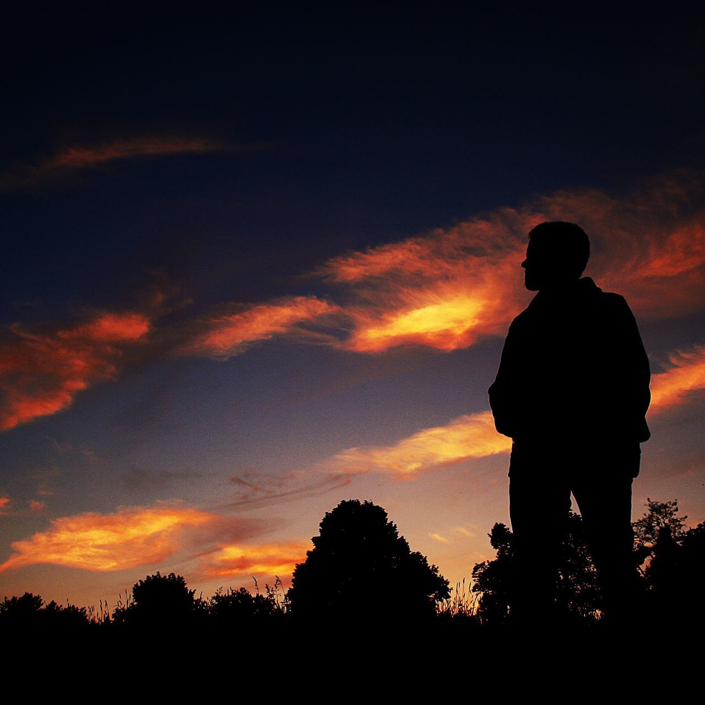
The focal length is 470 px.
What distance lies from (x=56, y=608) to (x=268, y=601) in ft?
8.82

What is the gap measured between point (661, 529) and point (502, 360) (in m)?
47.4

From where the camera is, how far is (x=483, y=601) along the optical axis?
6.35 metres

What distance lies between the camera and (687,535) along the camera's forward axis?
3581 cm

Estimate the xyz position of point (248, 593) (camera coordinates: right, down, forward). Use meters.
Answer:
(-1.39, 3.23, 6.34)

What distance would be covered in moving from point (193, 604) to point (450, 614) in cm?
339

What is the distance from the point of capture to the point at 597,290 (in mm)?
3377

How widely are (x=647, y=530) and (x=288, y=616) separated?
46682 mm

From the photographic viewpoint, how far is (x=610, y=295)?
3.31 m

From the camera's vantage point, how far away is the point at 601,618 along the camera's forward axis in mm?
5488

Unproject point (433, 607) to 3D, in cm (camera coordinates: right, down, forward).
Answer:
(110, 348, 646)

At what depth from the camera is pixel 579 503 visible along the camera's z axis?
3098 mm

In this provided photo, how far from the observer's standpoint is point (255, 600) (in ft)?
18.9

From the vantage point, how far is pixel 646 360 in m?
3.26

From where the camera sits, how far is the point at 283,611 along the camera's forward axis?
19.4 ft

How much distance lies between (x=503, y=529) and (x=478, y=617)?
3927cm

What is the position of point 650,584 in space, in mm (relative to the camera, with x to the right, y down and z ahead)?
(3541, 2761, 5629)
